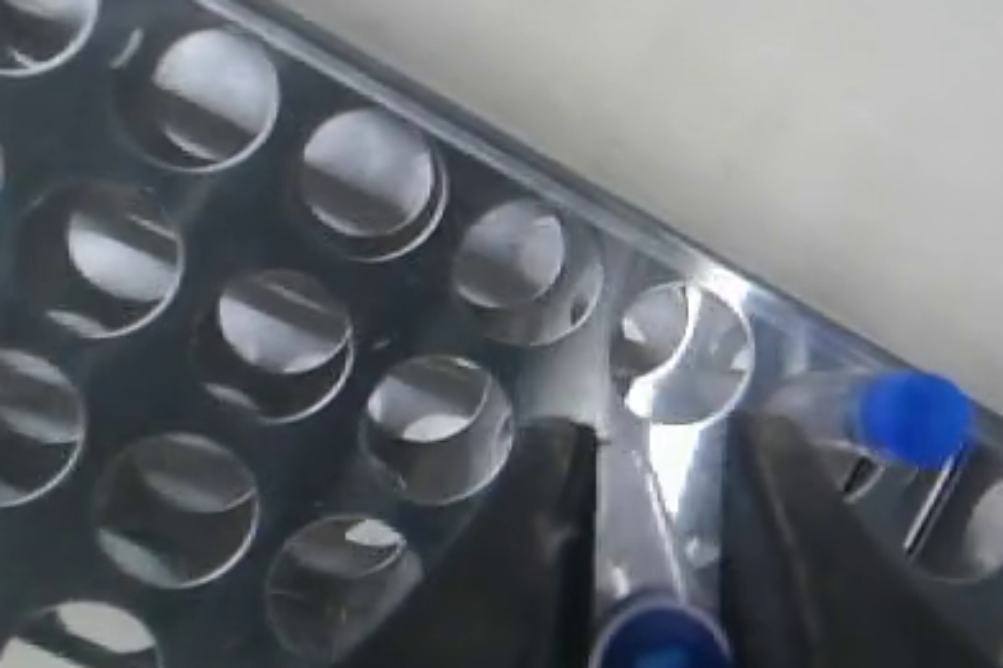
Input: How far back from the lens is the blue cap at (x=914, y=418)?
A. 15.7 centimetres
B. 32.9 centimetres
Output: A. 15.7 centimetres
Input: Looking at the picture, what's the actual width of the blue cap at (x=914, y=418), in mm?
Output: 14 millimetres
